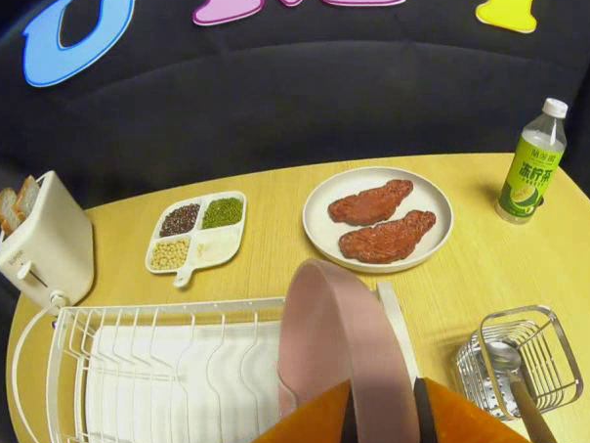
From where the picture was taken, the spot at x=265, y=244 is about 43.0 centimetres away.
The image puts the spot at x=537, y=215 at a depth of 38.1 centimetres.
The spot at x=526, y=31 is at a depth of 41.7 centimetres.
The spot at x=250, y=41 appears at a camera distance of 44.7 centimetres.
